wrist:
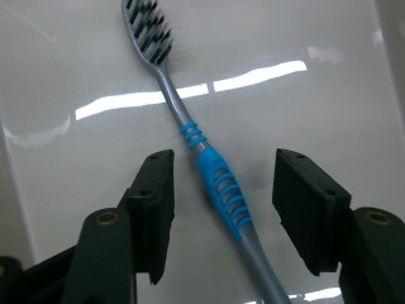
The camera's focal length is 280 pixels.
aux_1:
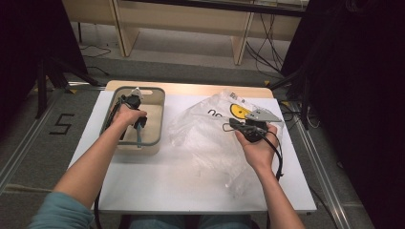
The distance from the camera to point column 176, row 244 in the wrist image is 12.1 centimeters.
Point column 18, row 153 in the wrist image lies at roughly 11.9 centimeters from the camera.
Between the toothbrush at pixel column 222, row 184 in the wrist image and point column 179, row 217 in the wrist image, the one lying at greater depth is point column 179, row 217 in the wrist image.
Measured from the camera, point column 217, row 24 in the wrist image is 12.1 centimeters away.
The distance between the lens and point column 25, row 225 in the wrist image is 11.9 centimeters.
